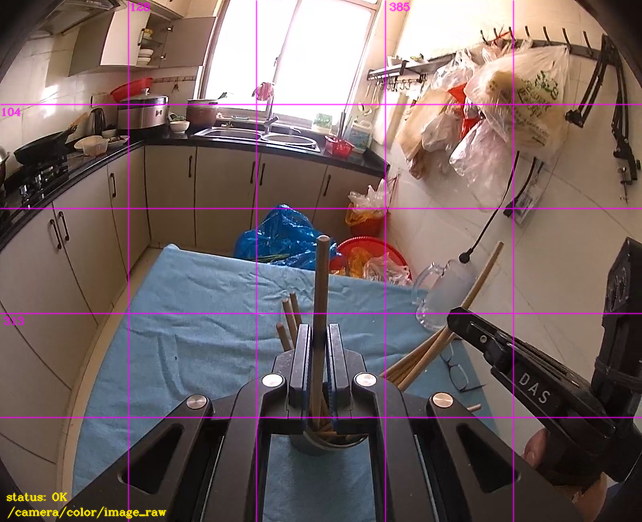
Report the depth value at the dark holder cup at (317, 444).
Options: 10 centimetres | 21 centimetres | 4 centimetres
21 centimetres
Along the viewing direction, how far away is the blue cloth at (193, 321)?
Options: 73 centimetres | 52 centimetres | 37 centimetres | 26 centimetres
37 centimetres
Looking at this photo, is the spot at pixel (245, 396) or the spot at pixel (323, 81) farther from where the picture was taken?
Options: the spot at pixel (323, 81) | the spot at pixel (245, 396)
the spot at pixel (323, 81)
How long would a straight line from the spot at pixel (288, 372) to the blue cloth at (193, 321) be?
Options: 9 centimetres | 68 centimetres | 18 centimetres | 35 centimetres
35 centimetres
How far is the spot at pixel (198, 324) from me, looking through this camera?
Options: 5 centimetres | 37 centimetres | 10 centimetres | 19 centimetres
37 centimetres
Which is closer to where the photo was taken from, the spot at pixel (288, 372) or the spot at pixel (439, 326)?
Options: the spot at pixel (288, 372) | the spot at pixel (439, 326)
the spot at pixel (288, 372)
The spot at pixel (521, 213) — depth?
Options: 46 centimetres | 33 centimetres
46 centimetres
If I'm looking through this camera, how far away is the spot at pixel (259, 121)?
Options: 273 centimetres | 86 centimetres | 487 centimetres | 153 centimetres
153 centimetres
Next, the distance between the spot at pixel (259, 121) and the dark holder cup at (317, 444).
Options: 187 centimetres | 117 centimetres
187 centimetres
